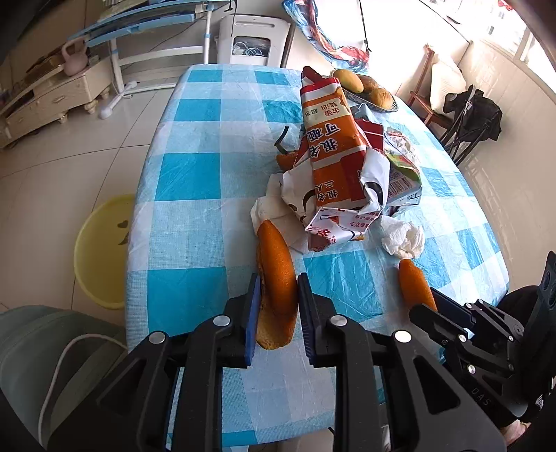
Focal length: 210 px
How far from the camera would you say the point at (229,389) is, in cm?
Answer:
9.9
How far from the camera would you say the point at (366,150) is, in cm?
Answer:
11.8
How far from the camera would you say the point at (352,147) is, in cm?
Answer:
13.0
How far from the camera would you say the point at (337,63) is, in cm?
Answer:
90.5
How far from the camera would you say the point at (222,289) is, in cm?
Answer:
13.2
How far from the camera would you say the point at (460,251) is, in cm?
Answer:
19.3
